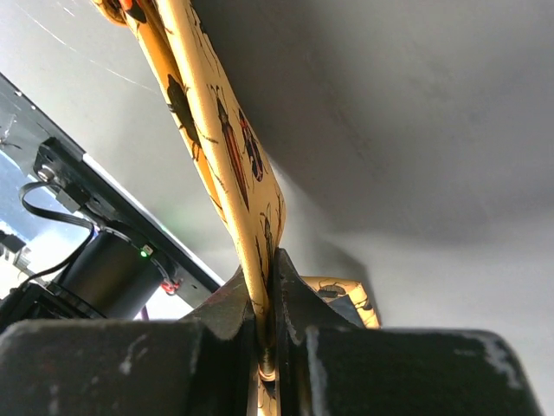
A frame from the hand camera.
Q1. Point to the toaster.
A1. I don't see any toaster in this image.

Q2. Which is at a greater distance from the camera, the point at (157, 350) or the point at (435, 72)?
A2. It's the point at (435, 72).

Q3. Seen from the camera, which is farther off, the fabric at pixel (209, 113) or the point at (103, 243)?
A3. The point at (103, 243) is further away.

